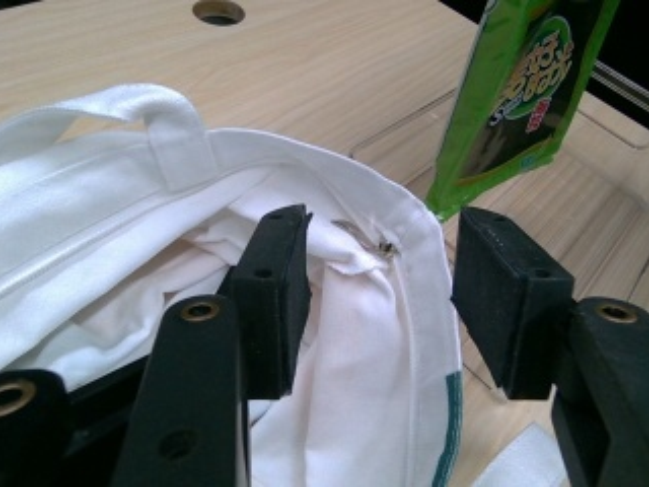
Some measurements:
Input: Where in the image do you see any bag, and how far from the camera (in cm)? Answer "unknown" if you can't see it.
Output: (400, 232), 20.3 centimeters
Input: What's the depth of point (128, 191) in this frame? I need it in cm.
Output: 20.0
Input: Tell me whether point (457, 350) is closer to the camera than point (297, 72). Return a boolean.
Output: True
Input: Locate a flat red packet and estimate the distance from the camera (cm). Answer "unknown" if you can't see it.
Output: unknown
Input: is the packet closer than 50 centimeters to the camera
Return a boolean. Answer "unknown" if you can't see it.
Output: True
